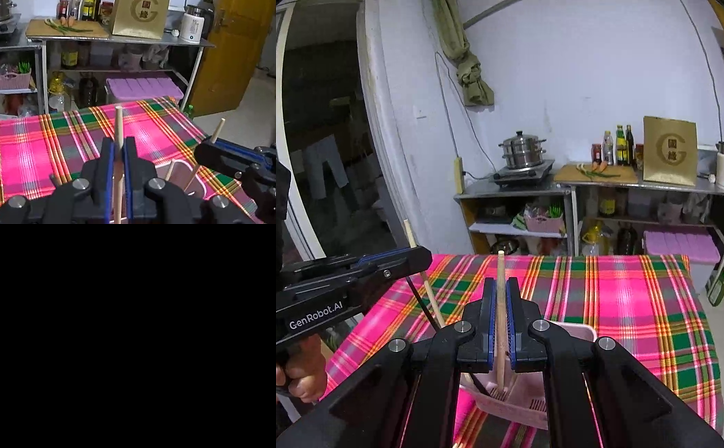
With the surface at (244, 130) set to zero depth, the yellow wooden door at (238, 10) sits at -0.51m.
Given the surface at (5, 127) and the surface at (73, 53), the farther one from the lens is the surface at (73, 53).
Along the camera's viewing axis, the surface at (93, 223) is 0.07m out.
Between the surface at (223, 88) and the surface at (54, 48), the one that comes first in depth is the surface at (54, 48).
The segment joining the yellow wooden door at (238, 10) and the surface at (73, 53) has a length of 1.28m.
